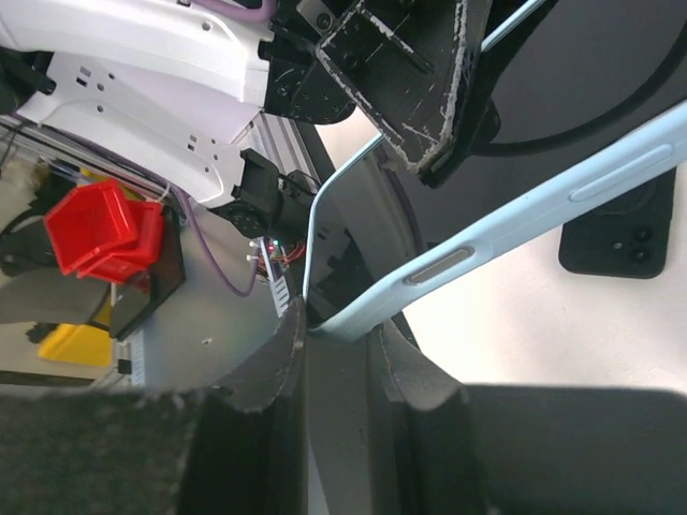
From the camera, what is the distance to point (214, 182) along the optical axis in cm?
43.8

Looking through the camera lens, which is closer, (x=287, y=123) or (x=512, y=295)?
(x=512, y=295)

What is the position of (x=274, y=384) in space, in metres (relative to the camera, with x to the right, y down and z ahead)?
(-0.013, 0.023, 0.080)

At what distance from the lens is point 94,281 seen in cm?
199.0

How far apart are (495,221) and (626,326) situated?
11.73 inches

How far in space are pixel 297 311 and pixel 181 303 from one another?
2.189 feet

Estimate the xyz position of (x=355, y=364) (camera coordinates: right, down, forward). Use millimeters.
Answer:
(12, 112, 464)

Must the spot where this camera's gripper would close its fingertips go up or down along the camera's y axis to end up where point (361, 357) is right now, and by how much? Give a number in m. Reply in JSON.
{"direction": "down", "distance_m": 0.087}

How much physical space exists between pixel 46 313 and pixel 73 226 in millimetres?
1377

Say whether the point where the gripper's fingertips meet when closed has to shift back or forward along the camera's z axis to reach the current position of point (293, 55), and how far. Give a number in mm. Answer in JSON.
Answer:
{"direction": "forward", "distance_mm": 106}

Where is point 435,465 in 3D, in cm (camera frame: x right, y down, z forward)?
(1.2, 2.7, 5.5)

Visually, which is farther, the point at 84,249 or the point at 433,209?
the point at 84,249

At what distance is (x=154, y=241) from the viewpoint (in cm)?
79.5

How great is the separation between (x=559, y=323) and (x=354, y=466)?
0.243m

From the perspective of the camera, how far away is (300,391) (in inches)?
4.23

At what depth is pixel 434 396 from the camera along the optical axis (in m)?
0.072

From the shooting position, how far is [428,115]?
114 mm

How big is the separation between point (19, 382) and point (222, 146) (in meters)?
2.548

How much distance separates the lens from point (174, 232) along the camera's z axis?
2.667 ft

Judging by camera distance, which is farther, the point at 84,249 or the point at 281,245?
the point at 84,249

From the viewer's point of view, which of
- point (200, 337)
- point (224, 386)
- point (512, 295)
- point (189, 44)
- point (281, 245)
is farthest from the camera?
point (200, 337)

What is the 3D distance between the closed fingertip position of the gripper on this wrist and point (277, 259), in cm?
45.6

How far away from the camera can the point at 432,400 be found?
0.067 metres

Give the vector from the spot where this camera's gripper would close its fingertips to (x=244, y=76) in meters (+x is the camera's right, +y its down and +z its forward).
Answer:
(-0.063, -0.136, 0.116)

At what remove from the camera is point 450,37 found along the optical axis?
0.383 ft

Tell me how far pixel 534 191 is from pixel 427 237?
2.8cm

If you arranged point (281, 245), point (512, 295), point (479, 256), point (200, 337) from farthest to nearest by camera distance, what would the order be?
point (200, 337) → point (281, 245) → point (512, 295) → point (479, 256)
